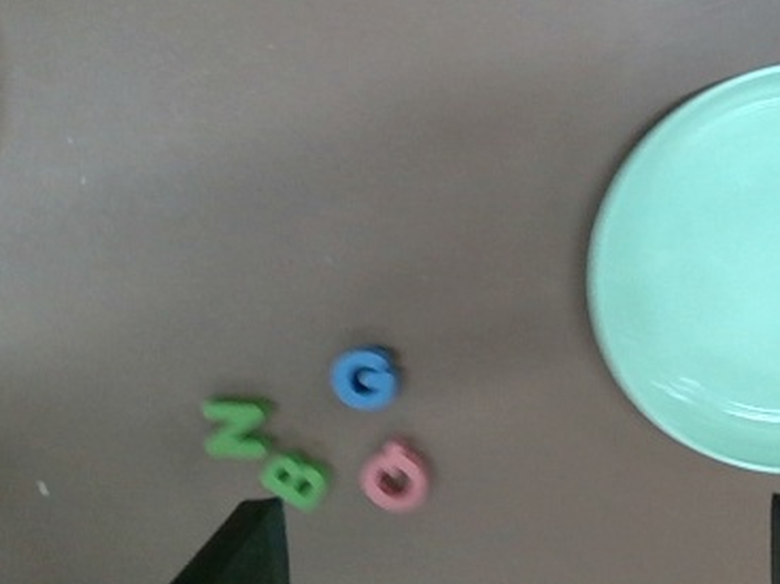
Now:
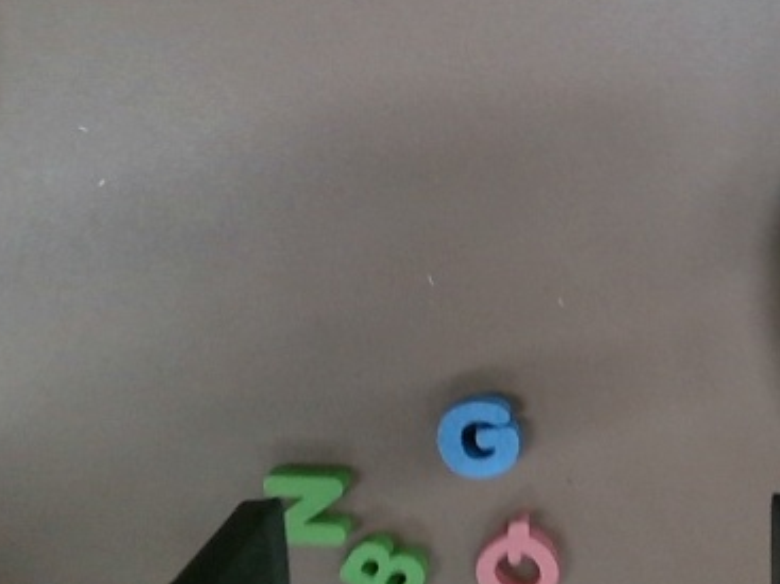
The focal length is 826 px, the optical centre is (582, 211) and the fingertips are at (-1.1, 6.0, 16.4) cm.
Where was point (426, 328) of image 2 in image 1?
[324, 295]
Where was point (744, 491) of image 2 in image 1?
[566, 428]
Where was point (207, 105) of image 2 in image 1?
[161, 125]
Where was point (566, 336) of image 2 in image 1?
[429, 304]
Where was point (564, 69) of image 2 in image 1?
[425, 104]
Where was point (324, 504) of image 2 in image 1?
[248, 426]
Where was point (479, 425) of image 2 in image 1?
[364, 370]
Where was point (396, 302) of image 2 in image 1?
[302, 275]
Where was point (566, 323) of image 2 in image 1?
[429, 295]
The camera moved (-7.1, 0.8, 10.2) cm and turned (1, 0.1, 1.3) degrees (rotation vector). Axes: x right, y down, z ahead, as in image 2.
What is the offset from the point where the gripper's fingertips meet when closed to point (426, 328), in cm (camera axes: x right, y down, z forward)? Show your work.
Same point in image 1: (324, 295)
Lens distortion: small
Corrected for the turn = (324, 295) rotated by (-1, -0.1, -1.3) degrees = (324, 316)
Disparity in x = 324 - 426 = -102 px
Pixels from centre = 324 - 582 = -258 px
Depth = (focal length * move right - pixels from centre * move ahead) / disparity = (826 * (-7.1) - (-258) * 10.2) / (-102) = (-5864.6 - (-2631.6)) / (-102) = -3233 / (-102) = 31.7 cm
Right of the camera = (x - centre x) * depth / focal length = (426 - 582) * 31.7 / 826 = -6.0 cm
Down from the camera = (y - centre y) * depth / focal length = (328 - 211) * 31.7 / 826 = 4.5 cm
Offset = (right, down, depth) - fingertips = (-6.0, 4.5, 31.7) - (-1.1, 6.0, 16.4) = (-4.9, -1.5, 15.3) cm
If I closed now, would that point be between the fingertips? no
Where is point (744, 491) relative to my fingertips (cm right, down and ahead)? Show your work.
Same point in image 1: (566, 428)
Lens distortion: small
Corrected for the turn = (566, 428) rotated by (-1, -0.1, -1.3) degrees = (570, 444)
Disparity in x = 570 - 744 = -174 px
Pixels from centre = 570 - 582 = -12 px
Depth = (focal length * move right - pixels from centre * move ahead) / disparity = (826 * (-7.1) - (-12) * 10.2) / (-174) = (-5864.6 - (-122.4)) / (-174) = -5742.2 / (-174) = 33.0 cm
Right of the camera = (x - centre x) * depth / focal length = (744 - 582) * 33.0 / 826 = 6.5 cm
Down from the camera = (y - centre y) * depth / focal length = (491 - 211) * 33.0 / 826 = 11.2 cm
Offset = (right, down, depth) - fingertips = (6.5, 11.2, 33.0) - (-1.1, 6.0, 16.4) = (7.6, 5.2, 16.6) cm
If I closed now, would that point be between the fingertips? no
